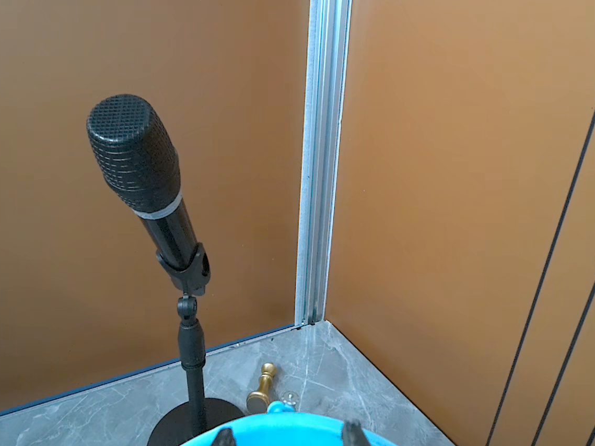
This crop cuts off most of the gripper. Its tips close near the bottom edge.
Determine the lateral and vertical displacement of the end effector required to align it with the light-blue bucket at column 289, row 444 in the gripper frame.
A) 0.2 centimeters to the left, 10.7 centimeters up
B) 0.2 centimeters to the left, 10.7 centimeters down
B) 0.2 centimeters to the left, 10.7 centimeters down
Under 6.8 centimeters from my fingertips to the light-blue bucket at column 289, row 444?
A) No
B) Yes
A) No
